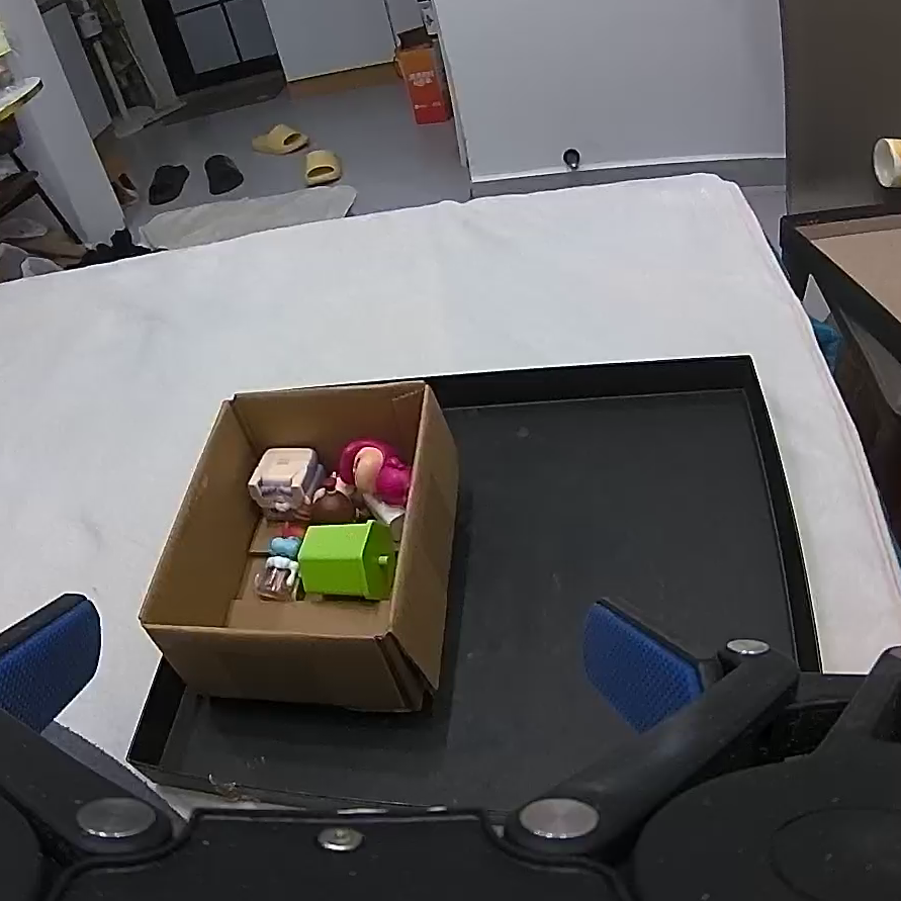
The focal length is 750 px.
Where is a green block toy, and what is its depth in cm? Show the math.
Position in the image: (346, 559)
Opposite edges: (346, 522), (346, 599)
Span in pixels = 599 - 522 = 77 px
True span ~ 5.2 cm
Distance from the camera = focal length * true span / span in pixels = 750 * 5.2 / 77 = 50.6 cm
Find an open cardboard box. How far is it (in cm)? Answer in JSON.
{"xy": [425, 491], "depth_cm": 46.4}
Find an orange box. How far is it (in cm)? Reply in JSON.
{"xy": [425, 81], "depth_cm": 229.9}
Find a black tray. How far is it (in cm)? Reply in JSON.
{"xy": [612, 502], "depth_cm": 51.8}
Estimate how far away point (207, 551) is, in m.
0.51
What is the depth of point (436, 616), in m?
0.44
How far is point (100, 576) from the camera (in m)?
0.59
